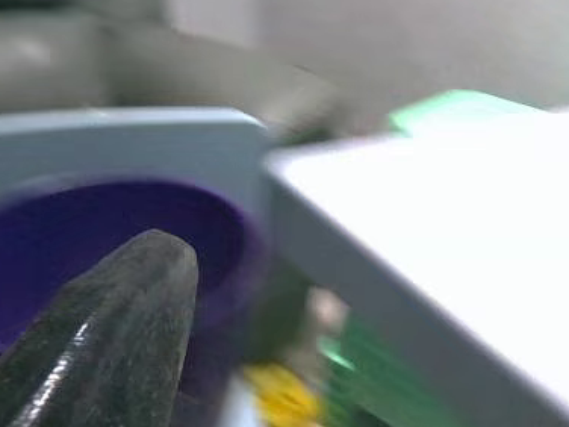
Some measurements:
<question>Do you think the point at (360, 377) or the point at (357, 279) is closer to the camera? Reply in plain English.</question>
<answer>Looks like the point at (357, 279).</answer>
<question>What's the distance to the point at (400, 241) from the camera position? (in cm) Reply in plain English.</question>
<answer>Somewhere near 30.5 centimetres.</answer>
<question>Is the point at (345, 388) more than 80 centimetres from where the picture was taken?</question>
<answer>yes</answer>
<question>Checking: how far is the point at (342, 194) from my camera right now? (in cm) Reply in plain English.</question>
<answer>It's 34.7 centimetres away.</answer>
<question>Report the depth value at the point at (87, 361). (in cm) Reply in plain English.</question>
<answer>Looks like 6.6 centimetres.</answer>
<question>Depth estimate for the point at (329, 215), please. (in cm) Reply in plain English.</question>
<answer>It's about 32.7 centimetres away.</answer>
